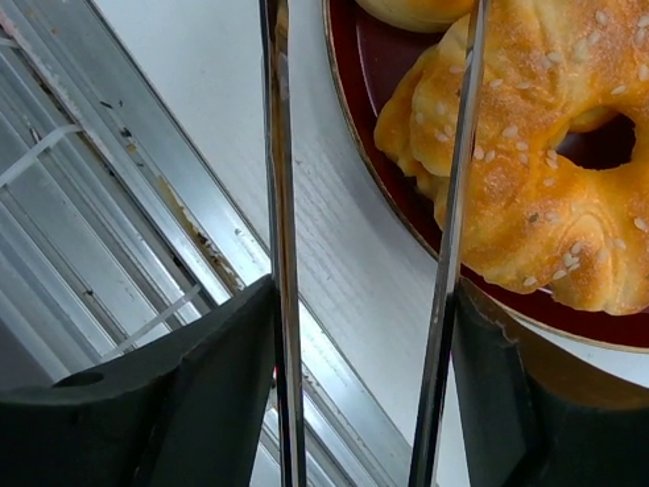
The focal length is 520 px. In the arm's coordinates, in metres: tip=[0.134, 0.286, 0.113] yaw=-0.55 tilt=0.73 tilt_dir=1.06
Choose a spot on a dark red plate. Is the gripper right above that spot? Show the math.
Dark red plate: at (373, 53)
Where the gripper would land: (382, 234)
Gap right in the picture ≈ -0.004 m
Gap up in the picture ≈ 0.082 m
Picture right, in the arm's axes = (cos(yaw), sin(yaw)) = (cos(-0.55), sin(-0.55)) = (0.853, -0.523)
Picture up, in the arm's axes = (-sin(yaw), cos(yaw)) = (0.523, 0.853)
Move = gap right × picture right + gap up × picture up = -0.004 × (0.853, -0.523) + 0.082 × (0.523, 0.853) = (0.039, 0.072) m
Target = tip + move = (0.134, 0.286) + (0.039, 0.072) = (0.173, 0.358) m
Distance to move = √(0.039² + 0.072²) = 0.082 m
Lined up (within 0.02 m)? 0.082 ≥ 0.02, so no
